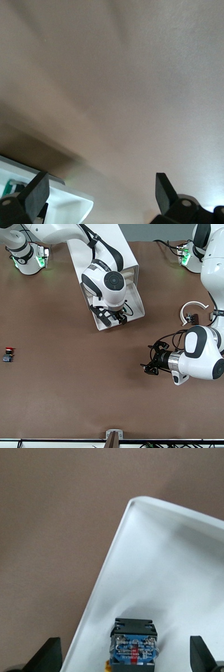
Q: Fingertips to the small green-capped push button at (x=133, y=654), what's the distance? A rough figure will do.
A: About 1 cm
